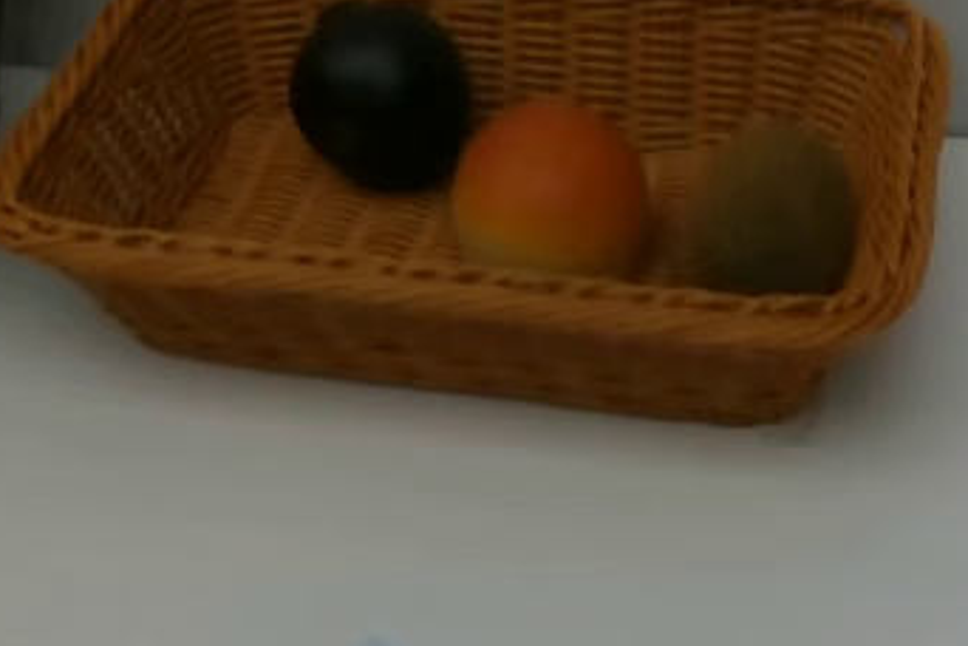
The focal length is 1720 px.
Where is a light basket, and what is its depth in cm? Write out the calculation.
Pixel: (482, 335)
Endpoints: (0, 139), (933, 218)
Size in the image = √((933 − 0)² + (218 − 139)²) = 936 px
True size ≈ 29.8 cm
Distance from the camera = focal length × true size ÷ size in the image = 1720 × 29.8 ÷ 936 = 54.8 cm
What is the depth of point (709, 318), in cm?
49.4
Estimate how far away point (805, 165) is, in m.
0.54
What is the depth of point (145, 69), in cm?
62.2
